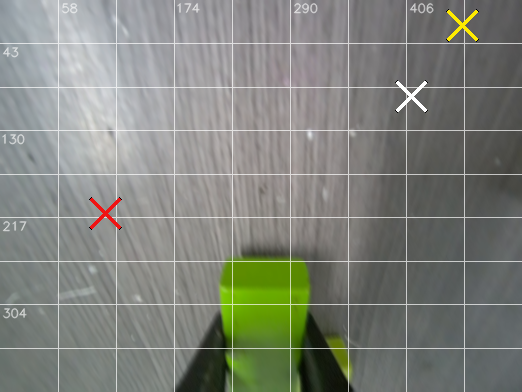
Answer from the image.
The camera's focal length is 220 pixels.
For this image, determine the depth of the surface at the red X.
79 millimeters
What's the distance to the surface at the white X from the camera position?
66 millimeters
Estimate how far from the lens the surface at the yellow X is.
59 millimeters
